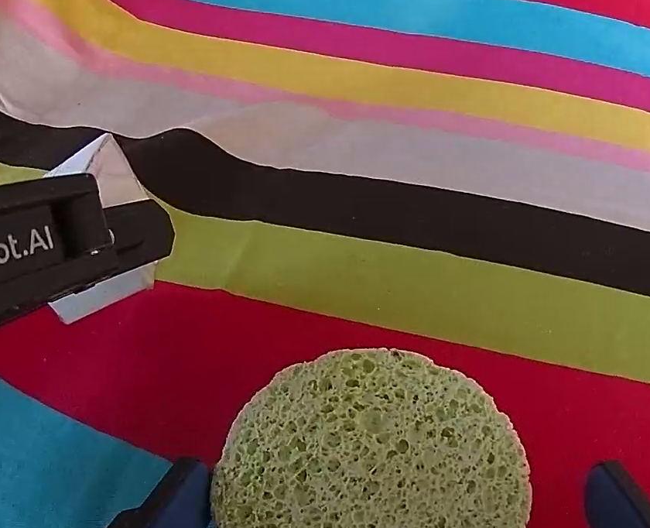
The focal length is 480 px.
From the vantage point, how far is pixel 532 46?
29.4 centimetres

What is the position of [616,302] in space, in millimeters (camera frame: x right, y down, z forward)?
(107, 12, 153)

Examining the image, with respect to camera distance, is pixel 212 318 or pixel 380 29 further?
pixel 380 29

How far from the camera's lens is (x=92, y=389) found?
15.1cm

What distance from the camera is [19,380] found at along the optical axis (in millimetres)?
156

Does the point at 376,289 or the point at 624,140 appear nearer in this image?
the point at 376,289

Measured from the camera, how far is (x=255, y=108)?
28.3cm

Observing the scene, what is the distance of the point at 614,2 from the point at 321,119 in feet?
0.851

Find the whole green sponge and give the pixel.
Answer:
(371, 498)

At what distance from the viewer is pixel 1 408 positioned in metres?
0.147

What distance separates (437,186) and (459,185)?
0.034ft

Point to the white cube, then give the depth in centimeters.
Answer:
(111, 174), 13.6 centimeters

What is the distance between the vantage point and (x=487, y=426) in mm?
109

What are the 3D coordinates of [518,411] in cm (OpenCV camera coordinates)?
(5.6, 4.3, 12.7)

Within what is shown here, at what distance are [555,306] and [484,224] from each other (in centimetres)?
5.1

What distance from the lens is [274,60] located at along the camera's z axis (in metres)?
0.313

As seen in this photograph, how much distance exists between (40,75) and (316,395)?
0.309m

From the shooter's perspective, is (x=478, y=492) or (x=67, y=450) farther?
(x=67, y=450)

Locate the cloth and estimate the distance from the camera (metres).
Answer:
(638, 332), 0.141 metres

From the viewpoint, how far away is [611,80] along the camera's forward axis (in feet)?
0.874
